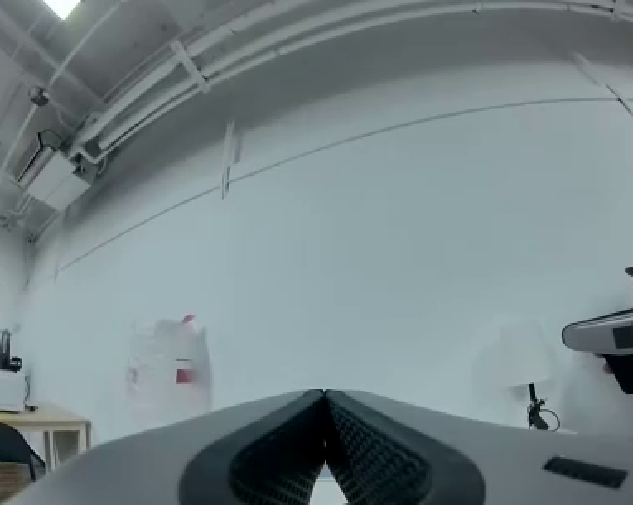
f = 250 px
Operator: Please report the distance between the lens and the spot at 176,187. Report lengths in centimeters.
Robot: 169.3 cm
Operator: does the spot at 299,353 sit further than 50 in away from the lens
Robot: no
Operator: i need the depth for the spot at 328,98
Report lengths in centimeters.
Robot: 149.7 cm
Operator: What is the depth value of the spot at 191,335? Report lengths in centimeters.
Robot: 107.3 cm
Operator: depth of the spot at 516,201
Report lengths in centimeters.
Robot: 83.9 cm
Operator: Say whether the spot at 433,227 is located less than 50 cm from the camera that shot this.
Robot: no
